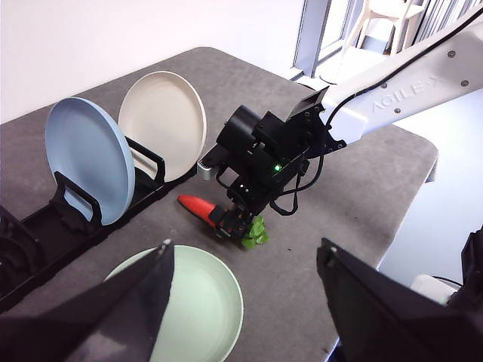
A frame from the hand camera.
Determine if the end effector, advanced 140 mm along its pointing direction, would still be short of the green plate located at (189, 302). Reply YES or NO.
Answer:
YES
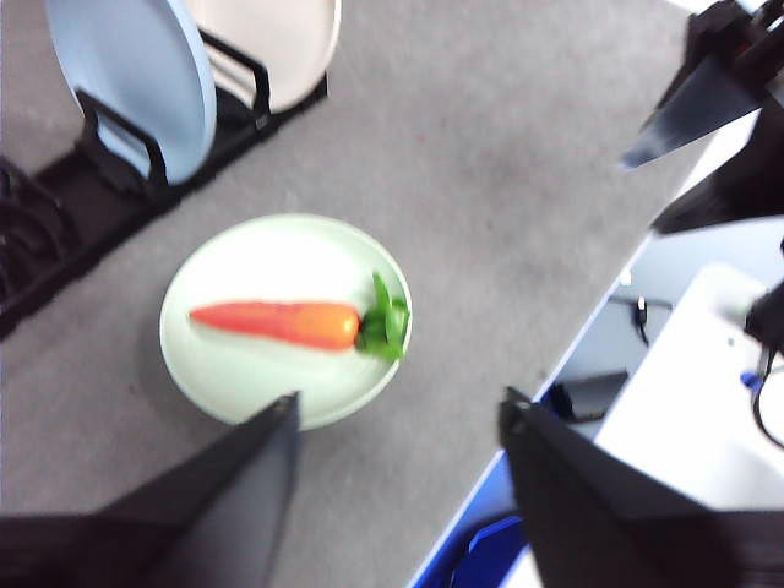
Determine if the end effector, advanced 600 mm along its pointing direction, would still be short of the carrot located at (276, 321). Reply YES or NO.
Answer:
NO
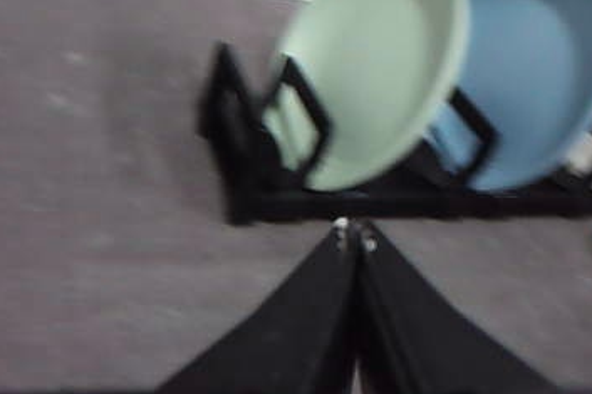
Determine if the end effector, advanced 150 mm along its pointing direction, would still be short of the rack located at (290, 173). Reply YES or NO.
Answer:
YES
